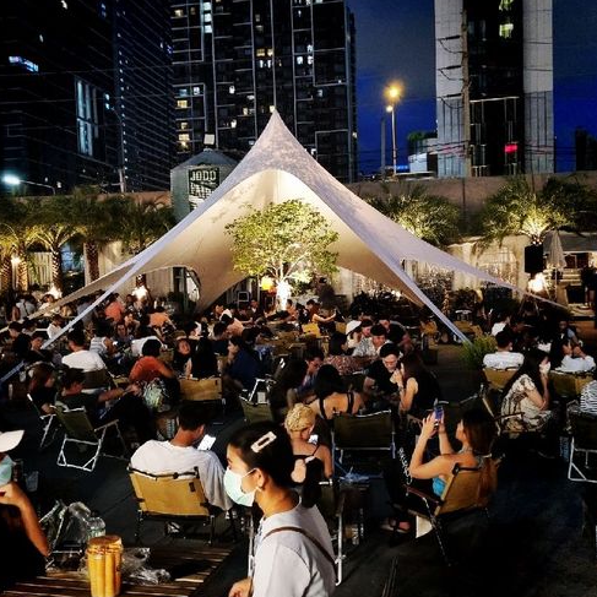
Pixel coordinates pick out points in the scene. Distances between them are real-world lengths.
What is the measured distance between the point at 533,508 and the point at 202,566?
11.7 ft

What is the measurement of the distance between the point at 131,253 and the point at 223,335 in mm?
15554

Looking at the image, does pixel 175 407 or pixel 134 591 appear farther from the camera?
pixel 175 407

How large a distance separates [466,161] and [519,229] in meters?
5.78

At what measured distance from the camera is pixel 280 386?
6902 mm

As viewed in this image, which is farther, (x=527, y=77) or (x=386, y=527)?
(x=527, y=77)

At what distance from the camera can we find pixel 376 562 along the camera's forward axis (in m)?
4.69

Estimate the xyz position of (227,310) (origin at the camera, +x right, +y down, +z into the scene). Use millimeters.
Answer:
(-1398, 241, 14087)

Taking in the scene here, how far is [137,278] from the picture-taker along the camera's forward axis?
2156cm

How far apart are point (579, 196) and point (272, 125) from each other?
42.0 feet

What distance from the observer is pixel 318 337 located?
12.0 m

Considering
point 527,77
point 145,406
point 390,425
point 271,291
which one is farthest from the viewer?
point 527,77

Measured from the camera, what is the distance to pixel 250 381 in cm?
947

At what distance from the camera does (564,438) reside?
7234mm

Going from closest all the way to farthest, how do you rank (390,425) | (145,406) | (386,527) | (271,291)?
1. (386,527)
2. (390,425)
3. (145,406)
4. (271,291)

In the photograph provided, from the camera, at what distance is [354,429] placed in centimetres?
636

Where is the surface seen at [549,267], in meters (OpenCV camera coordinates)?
(7.32, -0.88, 21.47)

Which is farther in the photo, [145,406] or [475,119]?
[475,119]

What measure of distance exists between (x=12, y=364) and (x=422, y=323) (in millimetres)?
8843

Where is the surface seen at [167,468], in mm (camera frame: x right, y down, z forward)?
(-859, 1116, 4652)

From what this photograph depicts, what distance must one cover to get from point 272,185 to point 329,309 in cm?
376

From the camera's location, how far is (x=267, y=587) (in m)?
2.19

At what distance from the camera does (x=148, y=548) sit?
322 cm
